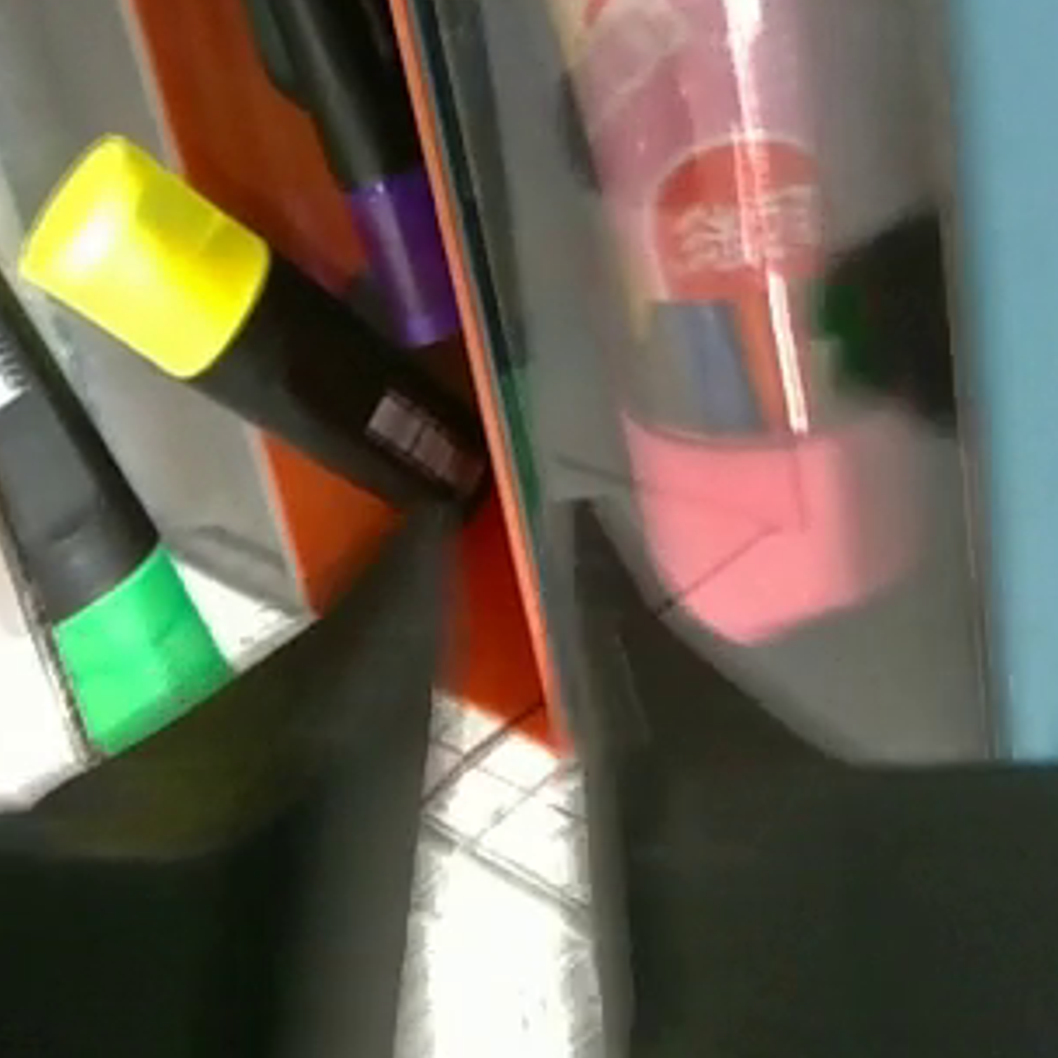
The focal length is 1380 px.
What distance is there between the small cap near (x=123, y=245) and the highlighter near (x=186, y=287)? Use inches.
0.5 in.
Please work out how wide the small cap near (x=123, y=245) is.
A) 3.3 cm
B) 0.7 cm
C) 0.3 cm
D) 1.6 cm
A
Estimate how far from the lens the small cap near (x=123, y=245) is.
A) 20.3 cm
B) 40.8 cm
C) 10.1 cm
A
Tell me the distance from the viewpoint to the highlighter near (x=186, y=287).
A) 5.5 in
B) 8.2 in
B
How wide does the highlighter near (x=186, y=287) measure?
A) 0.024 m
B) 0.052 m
A
